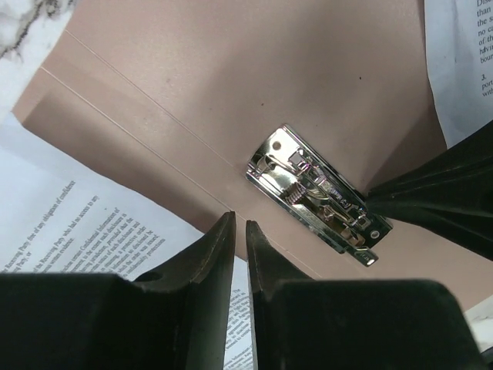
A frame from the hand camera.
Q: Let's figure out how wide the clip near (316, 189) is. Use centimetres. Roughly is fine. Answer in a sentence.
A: The real-world width of the clip near (316, 189) is close to 4 centimetres.
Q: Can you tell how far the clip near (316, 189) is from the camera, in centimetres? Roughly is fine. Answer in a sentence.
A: In this image, the depth of the clip near (316, 189) is roughly 17 centimetres.
